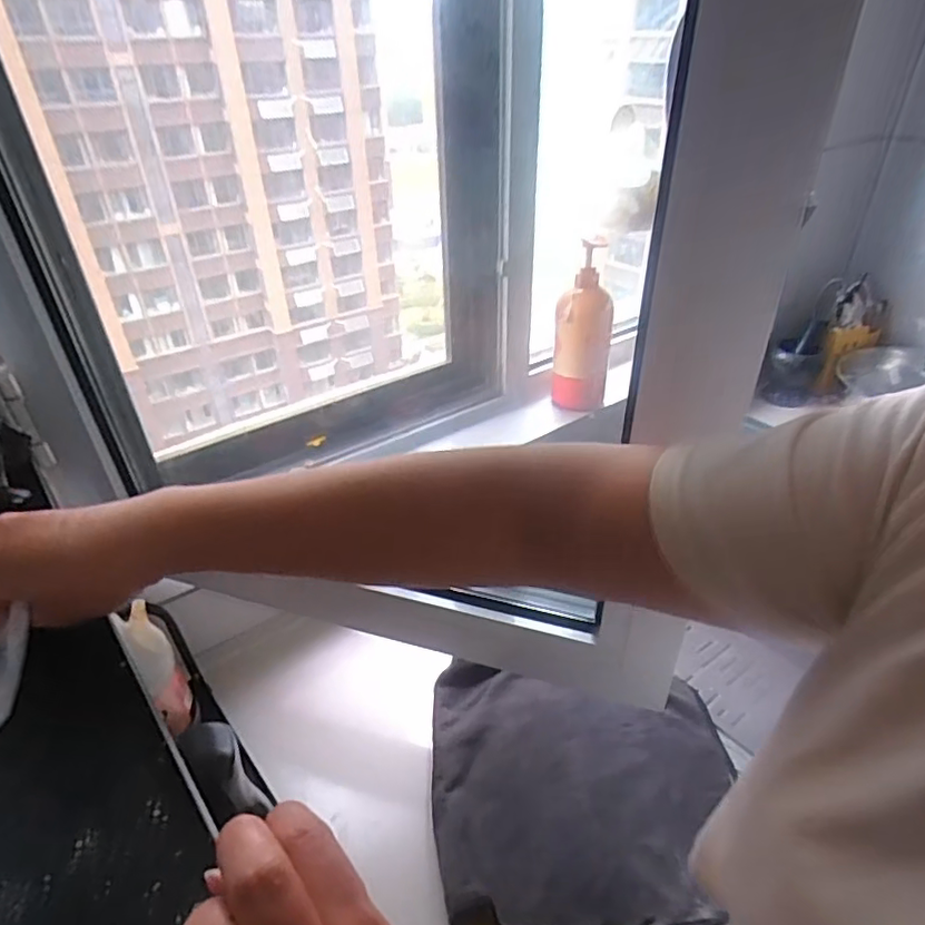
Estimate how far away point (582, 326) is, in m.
0.939
